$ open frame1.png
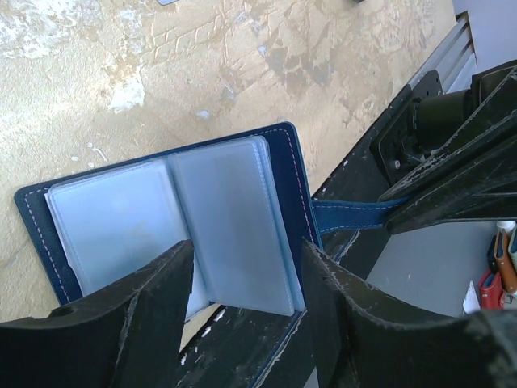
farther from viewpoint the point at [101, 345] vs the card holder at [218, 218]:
The card holder at [218, 218].
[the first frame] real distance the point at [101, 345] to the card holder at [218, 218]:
11.1 centimetres.
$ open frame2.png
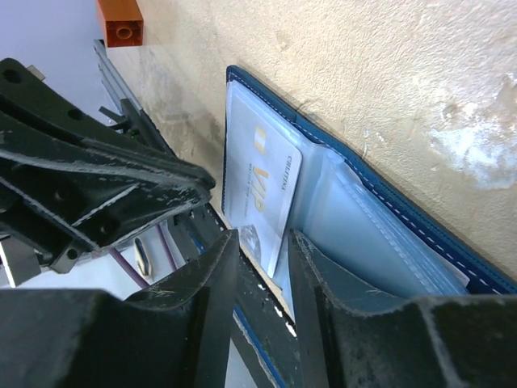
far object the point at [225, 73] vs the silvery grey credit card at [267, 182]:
The point at [225, 73].
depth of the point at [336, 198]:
11.3 centimetres.
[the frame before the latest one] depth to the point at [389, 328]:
5.0 centimetres.
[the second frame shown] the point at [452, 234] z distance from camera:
8.6 centimetres.
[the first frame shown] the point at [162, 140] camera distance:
18.5 centimetres.
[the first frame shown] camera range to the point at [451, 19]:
50.1 centimetres.
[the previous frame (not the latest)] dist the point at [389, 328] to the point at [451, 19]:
61.3 centimetres.
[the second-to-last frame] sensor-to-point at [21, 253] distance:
14.1 centimetres.
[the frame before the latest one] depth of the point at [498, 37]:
53.1 centimetres.
